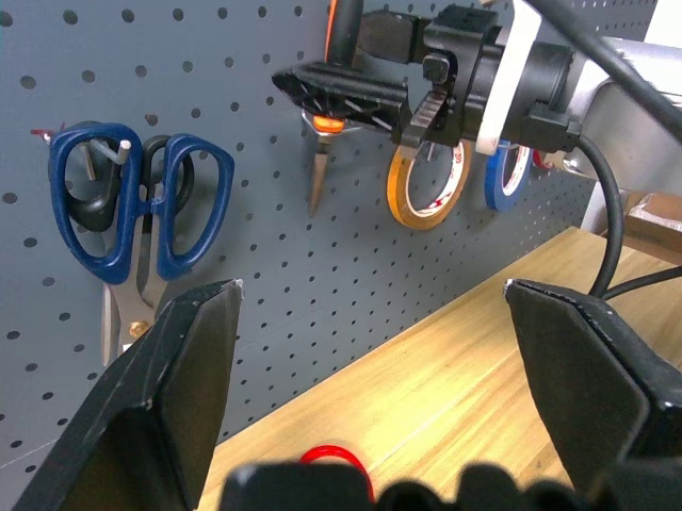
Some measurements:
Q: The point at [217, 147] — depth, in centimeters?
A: Around 20.6 centimeters
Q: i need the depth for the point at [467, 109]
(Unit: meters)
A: Around 0.193 meters
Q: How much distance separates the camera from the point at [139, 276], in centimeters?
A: Around 21.4 centimeters
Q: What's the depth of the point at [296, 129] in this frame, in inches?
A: Around 10.7 inches
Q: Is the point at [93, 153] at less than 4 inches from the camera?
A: Nope
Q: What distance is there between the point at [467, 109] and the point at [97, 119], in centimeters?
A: Around 17.7 centimeters
